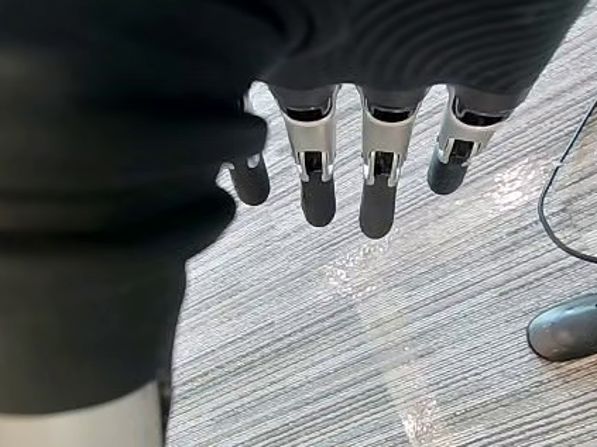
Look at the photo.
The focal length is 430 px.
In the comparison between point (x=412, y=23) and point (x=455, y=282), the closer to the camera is point (x=412, y=23).
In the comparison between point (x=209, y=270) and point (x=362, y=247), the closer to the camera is point (x=362, y=247).
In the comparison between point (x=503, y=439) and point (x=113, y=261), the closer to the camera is point (x=113, y=261).
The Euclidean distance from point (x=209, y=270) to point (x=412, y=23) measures 68 centimetres.
